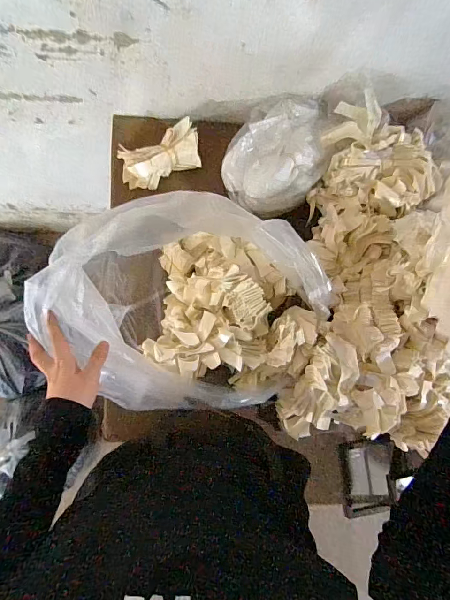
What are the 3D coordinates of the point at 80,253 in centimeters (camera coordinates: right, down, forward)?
(-18.3, -5.9, 46.7)

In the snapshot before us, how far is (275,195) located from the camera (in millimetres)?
720

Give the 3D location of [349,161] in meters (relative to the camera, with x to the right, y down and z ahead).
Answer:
(0.238, -0.263, 0.693)

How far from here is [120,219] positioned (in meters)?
0.472

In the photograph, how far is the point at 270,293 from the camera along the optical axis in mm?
719

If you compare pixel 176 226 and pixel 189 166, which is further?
pixel 189 166

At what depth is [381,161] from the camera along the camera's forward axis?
2.284 feet

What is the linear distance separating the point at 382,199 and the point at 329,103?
23.0 centimetres

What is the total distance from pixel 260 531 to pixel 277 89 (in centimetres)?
76.7

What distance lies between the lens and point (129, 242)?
48.9cm

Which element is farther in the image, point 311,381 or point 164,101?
point 164,101

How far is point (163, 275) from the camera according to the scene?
0.763 m

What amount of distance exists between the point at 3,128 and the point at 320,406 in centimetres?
90.9

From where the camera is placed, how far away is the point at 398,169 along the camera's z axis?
67.8 cm

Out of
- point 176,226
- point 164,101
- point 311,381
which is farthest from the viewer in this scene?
point 164,101

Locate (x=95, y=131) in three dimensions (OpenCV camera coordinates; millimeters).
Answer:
(-293, -384, 853)

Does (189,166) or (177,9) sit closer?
(177,9)

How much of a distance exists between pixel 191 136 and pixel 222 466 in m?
0.626

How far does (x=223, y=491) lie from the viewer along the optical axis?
474mm

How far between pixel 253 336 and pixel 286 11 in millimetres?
532

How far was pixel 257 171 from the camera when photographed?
0.713m

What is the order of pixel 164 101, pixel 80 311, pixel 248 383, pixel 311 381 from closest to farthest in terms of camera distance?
pixel 80 311, pixel 311 381, pixel 248 383, pixel 164 101

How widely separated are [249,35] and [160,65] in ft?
0.572
